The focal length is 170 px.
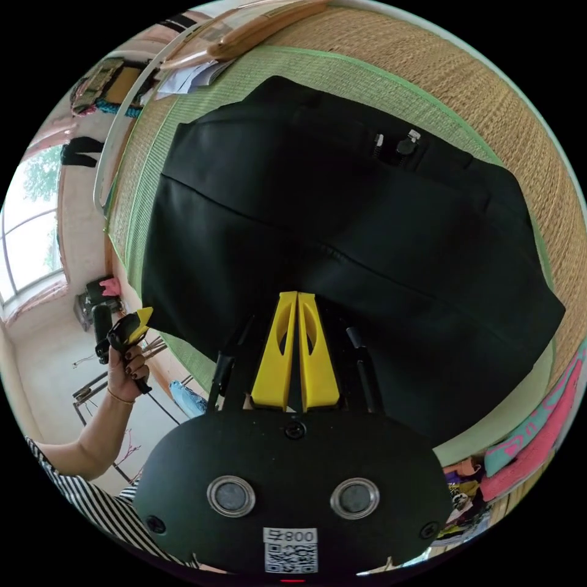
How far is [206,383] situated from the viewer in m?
0.398

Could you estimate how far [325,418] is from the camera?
48 millimetres

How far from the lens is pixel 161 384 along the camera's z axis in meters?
2.598
